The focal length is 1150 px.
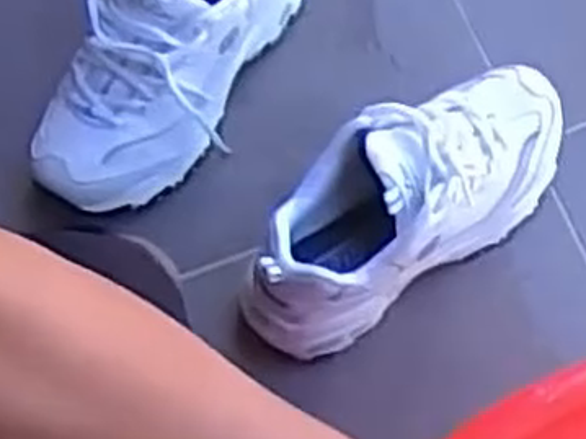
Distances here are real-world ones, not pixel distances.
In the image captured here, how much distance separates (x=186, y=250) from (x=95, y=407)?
34.8cm

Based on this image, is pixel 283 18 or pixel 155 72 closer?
pixel 155 72

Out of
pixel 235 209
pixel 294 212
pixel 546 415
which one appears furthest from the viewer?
pixel 235 209

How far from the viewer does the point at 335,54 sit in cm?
85.3

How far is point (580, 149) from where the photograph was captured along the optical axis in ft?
2.604

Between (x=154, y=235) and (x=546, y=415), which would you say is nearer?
(x=546, y=415)

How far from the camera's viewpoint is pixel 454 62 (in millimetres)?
835

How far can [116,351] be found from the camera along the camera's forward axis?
0.443m

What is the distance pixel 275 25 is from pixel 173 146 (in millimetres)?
121

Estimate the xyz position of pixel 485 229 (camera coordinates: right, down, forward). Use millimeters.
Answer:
(126, 6, 754)

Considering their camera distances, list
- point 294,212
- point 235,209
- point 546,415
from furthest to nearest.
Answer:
point 235,209
point 294,212
point 546,415

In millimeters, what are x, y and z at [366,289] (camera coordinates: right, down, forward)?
(44, 42, 696)

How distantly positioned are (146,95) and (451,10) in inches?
9.38

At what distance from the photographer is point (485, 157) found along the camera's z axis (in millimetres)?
733

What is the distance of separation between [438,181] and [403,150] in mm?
29

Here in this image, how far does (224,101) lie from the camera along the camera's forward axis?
0.799 metres

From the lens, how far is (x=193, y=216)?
79.9cm

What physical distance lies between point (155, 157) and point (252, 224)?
0.260ft

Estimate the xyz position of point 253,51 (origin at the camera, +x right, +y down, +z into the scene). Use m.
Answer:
(-0.027, -0.117, 0.819)

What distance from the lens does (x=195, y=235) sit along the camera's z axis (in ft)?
2.596

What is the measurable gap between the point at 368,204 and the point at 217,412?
1.044 feet

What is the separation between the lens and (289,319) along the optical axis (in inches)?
27.94
